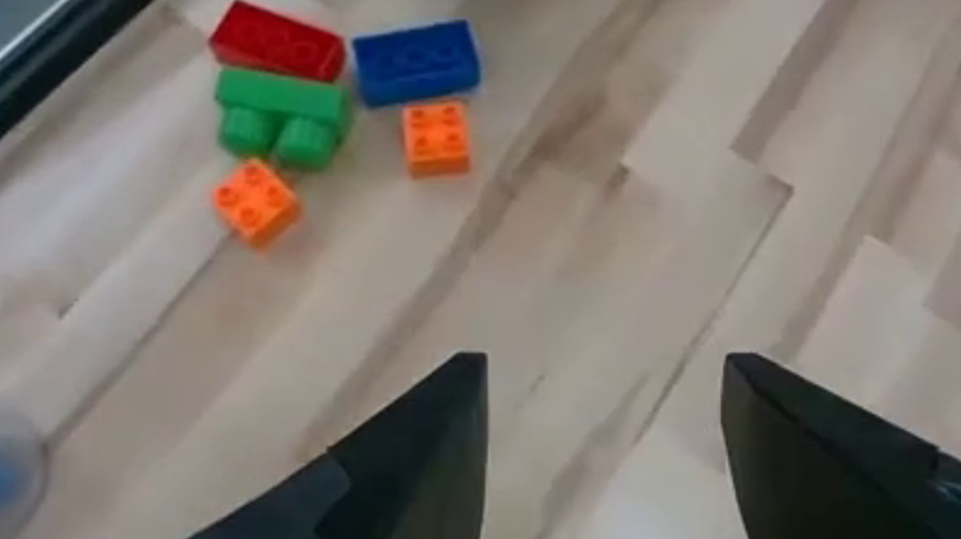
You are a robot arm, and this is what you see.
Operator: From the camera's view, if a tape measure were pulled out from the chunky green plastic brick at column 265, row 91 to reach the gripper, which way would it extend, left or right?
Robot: Right.
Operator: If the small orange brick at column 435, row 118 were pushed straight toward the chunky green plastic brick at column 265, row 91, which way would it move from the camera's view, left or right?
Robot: Left.
